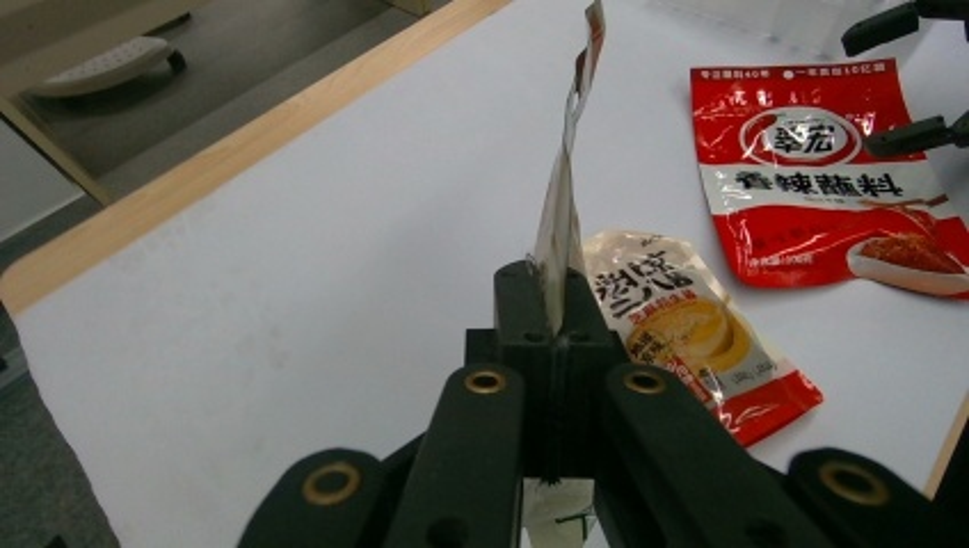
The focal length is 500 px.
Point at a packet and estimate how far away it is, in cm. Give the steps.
Location: (677, 323)
Opposite edges: (600, 233), (776, 431)
Span in the image = sqrt((776 - 600)^2 + (431 - 233)^2) = 265 px
Physical span ≈ 15.9 cm
Distance = focal length * physical span / span in the image = 500 * 15.9 / 265 = 30.0 cm
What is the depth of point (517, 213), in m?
0.38
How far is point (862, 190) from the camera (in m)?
0.35
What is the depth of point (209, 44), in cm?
173.9
